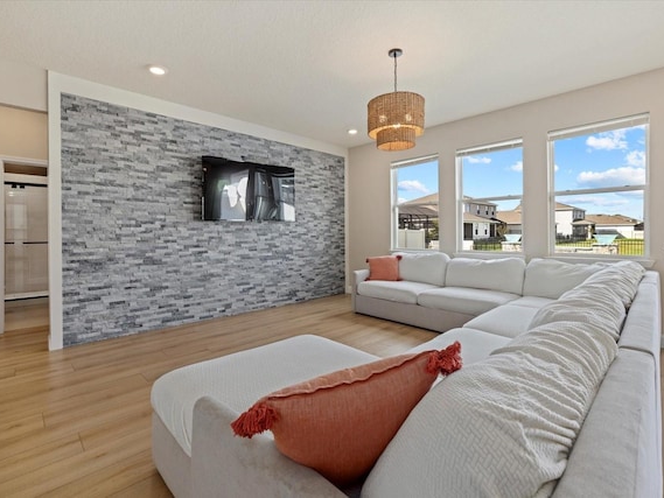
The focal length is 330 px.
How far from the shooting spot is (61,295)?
3.23 m

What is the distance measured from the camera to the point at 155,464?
1.55 m

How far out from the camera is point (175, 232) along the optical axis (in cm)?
397

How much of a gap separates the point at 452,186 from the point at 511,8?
8.34ft

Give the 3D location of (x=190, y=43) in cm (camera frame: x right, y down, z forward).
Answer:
(-116, -169, 272)

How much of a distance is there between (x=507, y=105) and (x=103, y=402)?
4950 mm

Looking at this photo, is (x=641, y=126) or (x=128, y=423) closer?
(x=128, y=423)

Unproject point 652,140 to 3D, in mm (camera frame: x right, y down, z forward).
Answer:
(3121, -1056, 3216)

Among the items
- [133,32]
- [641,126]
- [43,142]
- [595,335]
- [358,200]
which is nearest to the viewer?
[595,335]

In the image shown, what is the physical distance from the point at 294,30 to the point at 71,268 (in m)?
3.06

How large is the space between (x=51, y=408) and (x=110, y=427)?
541 mm

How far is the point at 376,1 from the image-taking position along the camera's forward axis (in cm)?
223

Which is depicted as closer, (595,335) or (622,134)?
(595,335)

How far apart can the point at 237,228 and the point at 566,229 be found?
4.07 metres

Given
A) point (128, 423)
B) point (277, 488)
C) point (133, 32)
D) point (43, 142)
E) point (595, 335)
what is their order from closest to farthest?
point (277, 488) → point (595, 335) → point (128, 423) → point (133, 32) → point (43, 142)

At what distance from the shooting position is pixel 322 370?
1591mm

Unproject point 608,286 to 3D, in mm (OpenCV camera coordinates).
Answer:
(1398, 189, 1672)

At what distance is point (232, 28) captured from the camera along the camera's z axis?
2.52m

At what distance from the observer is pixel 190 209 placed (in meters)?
4.10

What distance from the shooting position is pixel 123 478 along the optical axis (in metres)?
1.53

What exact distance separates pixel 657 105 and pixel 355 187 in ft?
12.9

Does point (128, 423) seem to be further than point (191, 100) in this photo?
No

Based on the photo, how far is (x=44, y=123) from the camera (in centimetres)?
412
